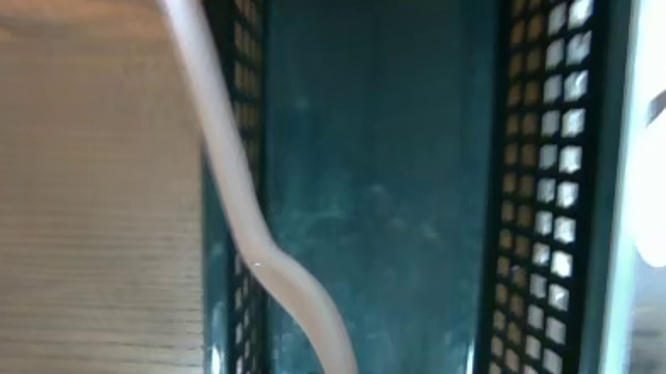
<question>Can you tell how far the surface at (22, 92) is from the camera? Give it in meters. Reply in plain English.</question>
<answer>The surface at (22, 92) has a depth from the camera of 0.240 metres.</answer>
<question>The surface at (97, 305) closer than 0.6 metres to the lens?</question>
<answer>Yes.</answer>
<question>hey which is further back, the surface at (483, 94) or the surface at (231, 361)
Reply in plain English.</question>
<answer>Measured from the camera, the farther of the surface at (483, 94) and the surface at (231, 361) is the surface at (483, 94).</answer>
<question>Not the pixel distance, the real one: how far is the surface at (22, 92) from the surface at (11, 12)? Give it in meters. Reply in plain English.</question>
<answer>A straight line from the surface at (22, 92) to the surface at (11, 12) would be 0.033 metres long.</answer>
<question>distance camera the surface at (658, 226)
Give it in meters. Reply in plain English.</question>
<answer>From the viewpoint of this photo, the surface at (658, 226) is 0.264 metres away.</answer>
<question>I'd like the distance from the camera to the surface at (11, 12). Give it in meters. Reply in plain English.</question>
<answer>Judging by eye, the surface at (11, 12) is 0.236 metres from the camera.</answer>
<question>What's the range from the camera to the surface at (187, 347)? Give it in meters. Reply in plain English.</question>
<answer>The surface at (187, 347) sits 0.257 metres from the camera.</answer>
